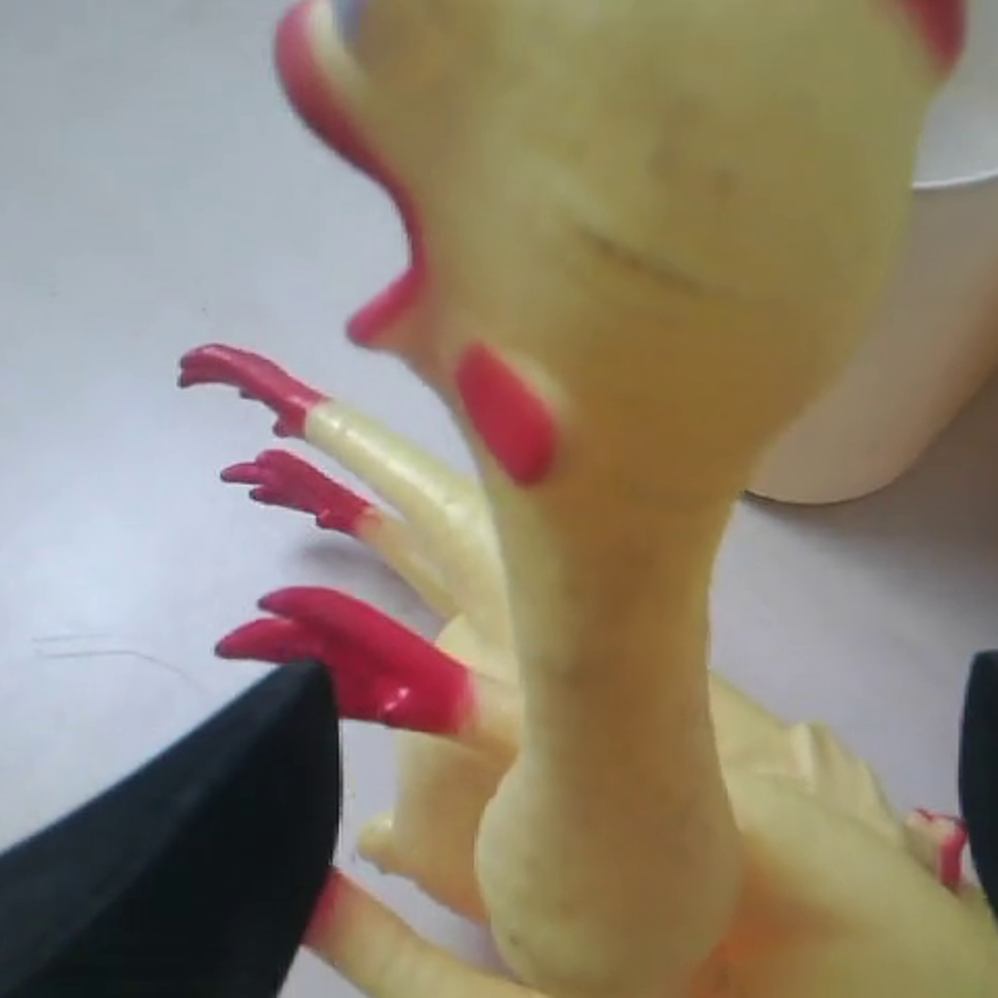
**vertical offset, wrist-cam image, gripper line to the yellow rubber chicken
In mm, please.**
up 63 millimeters

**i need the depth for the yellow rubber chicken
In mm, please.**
77 millimeters

